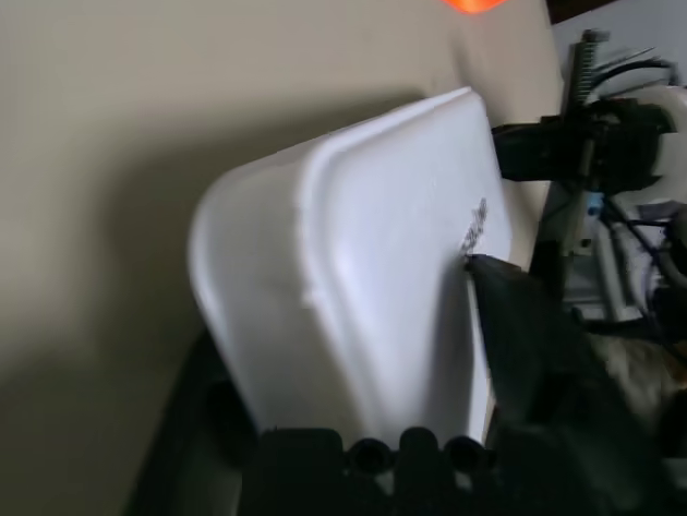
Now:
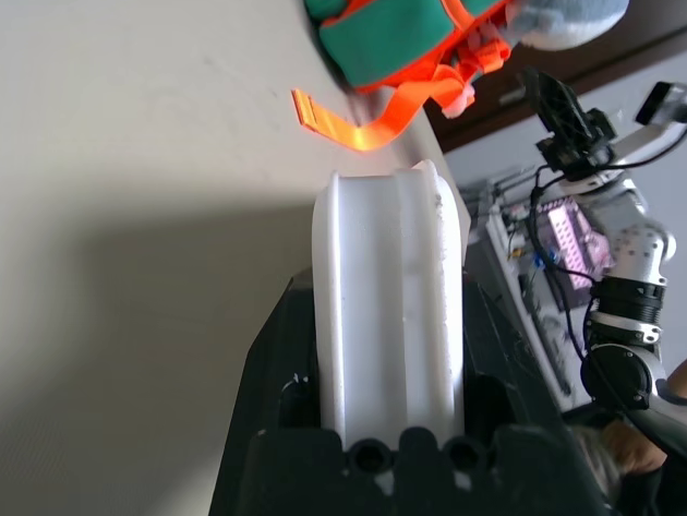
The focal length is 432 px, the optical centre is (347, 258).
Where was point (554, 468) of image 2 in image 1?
on the gripper
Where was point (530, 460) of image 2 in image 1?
on the gripper
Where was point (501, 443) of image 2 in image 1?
on the gripper
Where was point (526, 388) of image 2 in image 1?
on the gripper
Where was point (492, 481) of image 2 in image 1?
on the gripper
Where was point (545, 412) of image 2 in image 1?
on the gripper
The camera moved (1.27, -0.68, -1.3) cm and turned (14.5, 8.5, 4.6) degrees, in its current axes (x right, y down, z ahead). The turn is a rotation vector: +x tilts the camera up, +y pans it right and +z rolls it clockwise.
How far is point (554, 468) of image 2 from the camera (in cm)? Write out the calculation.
Match in image 1: it moves with the camera, so can't triangulate
Depth ≈ 6.0 cm
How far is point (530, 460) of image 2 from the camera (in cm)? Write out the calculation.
Match in image 1: it moves with the camera, so can't triangulate
Depth ≈ 6.2 cm
